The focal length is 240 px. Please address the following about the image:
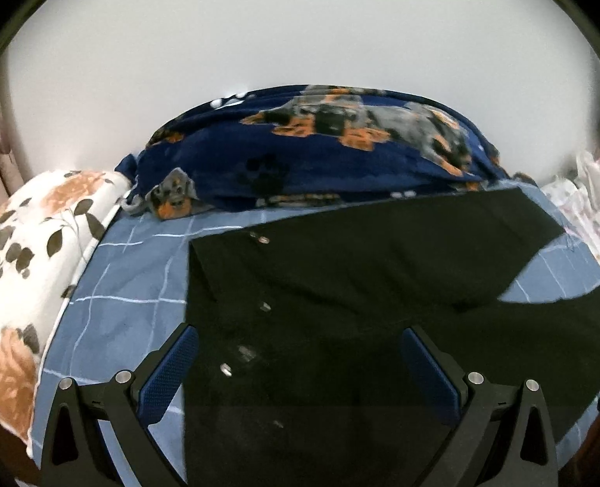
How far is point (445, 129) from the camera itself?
347 millimetres

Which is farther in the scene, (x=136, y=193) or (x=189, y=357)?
(x=136, y=193)

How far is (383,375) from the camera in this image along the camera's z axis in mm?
169

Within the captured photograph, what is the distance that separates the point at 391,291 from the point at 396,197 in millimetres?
213

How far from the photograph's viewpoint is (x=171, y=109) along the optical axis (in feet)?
1.327

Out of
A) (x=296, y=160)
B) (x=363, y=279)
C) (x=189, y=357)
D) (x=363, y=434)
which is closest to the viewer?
(x=189, y=357)

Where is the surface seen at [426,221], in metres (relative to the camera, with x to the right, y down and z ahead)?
(0.192, -0.036, 0.328)

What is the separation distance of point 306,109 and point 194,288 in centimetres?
32.6

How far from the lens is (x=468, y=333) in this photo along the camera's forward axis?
0.185 metres

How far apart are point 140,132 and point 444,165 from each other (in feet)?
2.070

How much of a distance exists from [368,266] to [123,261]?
0.352 meters

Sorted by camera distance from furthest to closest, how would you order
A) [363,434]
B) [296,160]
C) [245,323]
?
[296,160]
[245,323]
[363,434]

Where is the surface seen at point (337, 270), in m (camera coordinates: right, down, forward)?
(0.040, 0.029, 0.256)

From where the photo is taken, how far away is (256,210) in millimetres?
371

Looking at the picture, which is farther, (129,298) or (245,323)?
(129,298)

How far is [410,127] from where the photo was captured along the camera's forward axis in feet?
1.115

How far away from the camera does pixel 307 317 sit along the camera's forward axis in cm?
21.5

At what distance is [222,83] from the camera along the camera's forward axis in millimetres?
391

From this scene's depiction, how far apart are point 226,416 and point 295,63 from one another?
55.1cm

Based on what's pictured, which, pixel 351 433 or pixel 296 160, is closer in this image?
pixel 351 433

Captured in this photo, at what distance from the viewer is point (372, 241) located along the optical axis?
29.1 centimetres

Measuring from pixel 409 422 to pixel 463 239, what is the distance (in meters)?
0.273

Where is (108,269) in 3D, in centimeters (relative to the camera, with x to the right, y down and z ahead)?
(-29.9, 3.6, 28.6)
